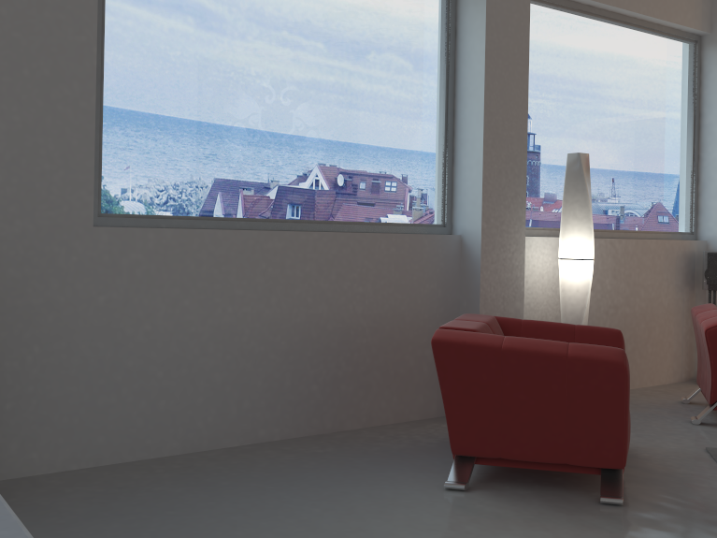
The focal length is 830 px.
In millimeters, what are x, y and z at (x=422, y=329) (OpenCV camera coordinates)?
(412, 392, 5368)

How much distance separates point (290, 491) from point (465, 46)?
3142mm

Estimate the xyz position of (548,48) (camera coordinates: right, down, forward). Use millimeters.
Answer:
(1417, -1648, 6072)

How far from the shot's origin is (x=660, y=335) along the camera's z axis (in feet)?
22.1

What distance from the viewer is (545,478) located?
4107mm

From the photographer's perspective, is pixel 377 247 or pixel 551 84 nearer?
pixel 377 247

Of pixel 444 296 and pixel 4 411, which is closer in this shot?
pixel 4 411

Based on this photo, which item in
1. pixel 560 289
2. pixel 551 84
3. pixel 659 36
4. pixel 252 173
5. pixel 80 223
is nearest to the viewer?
pixel 80 223

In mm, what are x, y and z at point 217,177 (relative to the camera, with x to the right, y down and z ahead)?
(-790, -515, 4683)

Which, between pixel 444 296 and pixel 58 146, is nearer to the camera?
pixel 58 146

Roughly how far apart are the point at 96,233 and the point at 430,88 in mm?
2418

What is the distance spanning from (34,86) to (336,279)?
1961mm

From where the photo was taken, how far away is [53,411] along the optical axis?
414 cm

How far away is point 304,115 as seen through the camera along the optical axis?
497 centimetres

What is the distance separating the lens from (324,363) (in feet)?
16.3

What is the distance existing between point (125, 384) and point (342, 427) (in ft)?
4.49

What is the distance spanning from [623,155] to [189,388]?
4010 millimetres

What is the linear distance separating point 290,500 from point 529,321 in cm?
182

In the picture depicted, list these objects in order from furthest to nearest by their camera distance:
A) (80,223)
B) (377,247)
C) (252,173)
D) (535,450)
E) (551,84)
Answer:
(551,84) → (377,247) → (252,173) → (80,223) → (535,450)

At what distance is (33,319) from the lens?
160 inches

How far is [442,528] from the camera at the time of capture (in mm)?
3410

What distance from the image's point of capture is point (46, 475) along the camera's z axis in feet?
13.5

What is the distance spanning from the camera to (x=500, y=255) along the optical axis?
5450 mm
